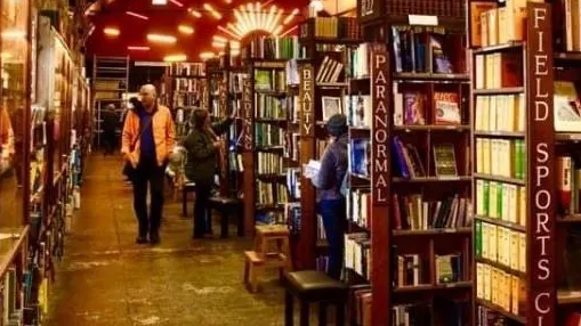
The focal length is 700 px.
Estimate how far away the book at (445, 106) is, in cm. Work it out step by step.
Endpoints: (446, 91), (446, 124)
Actual size: about 25.3 cm
Size in the image = 124 - 91 = 33 px
Distance = focal length * actual size / size in the image = 700 * 25.3 / 33 = 536.7 cm
